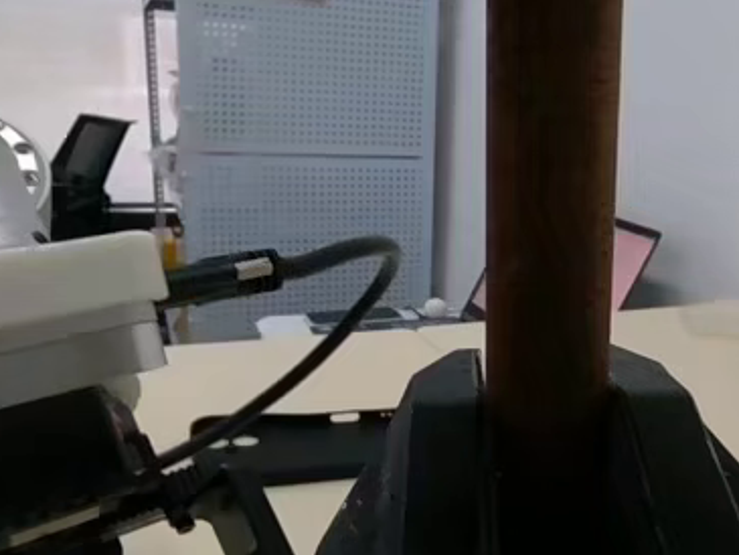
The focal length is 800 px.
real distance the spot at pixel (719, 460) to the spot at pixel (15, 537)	6.0 inches.
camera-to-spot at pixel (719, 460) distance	2.5 inches.
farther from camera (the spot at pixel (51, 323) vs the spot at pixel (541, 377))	The spot at pixel (51, 323).
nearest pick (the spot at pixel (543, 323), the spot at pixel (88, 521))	The spot at pixel (543, 323).
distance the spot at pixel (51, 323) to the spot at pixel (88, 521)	2.1 inches.
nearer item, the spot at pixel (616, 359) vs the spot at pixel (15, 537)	The spot at pixel (616, 359).
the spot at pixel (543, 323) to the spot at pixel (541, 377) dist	0.2 inches.
